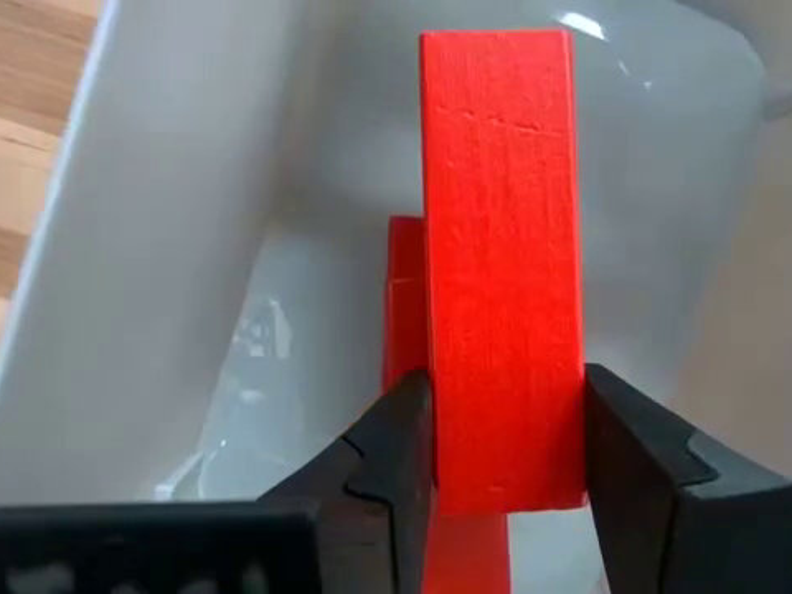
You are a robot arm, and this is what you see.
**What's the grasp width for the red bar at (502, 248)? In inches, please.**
About 1.0in, judging by the image.

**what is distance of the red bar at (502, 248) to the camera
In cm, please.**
9.2cm from the camera.

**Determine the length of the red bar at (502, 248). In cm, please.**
8.2cm or so.

